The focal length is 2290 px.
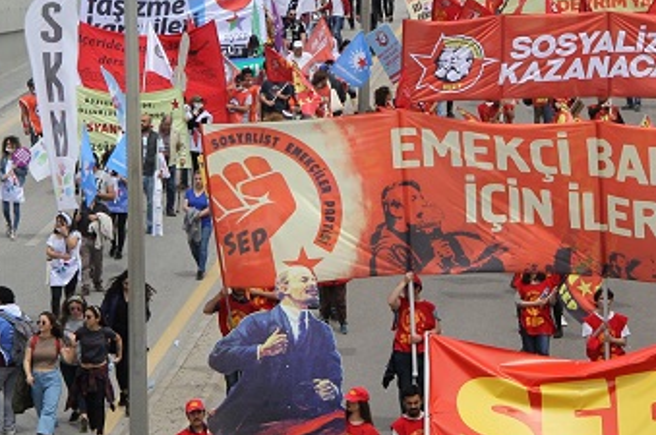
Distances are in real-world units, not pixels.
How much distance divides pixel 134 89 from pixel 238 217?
2339 millimetres

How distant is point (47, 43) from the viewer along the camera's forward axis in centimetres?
2337

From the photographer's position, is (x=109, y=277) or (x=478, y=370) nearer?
(x=478, y=370)

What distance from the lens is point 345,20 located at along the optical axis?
54.4 metres

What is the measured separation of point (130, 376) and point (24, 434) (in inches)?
74.8

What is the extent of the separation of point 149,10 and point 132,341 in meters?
11.2

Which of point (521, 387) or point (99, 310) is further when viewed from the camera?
point (99, 310)

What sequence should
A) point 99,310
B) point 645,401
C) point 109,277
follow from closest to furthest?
point 645,401
point 99,310
point 109,277

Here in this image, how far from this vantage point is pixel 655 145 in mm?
18045

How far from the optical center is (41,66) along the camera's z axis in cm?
2322

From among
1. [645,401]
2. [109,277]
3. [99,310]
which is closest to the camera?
[645,401]

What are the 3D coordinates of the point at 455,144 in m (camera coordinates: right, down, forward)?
(1.03, -0.59, 18.41)

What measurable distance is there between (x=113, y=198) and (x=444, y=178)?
9364 millimetres

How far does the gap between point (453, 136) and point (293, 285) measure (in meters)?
1.80

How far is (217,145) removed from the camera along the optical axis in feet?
60.1

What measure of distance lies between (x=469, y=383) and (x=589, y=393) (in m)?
0.87

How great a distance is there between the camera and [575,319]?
2466 centimetres

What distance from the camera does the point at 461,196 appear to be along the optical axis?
18413mm

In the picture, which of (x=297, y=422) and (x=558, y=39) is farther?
(x=558, y=39)

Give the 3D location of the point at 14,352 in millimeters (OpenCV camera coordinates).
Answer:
(-2783, 1204, 20427)

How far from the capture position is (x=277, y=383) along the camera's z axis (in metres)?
17.0

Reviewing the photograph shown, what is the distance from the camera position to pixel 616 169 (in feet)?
59.6

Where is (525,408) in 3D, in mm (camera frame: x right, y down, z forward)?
(1408, 1368, 16266)
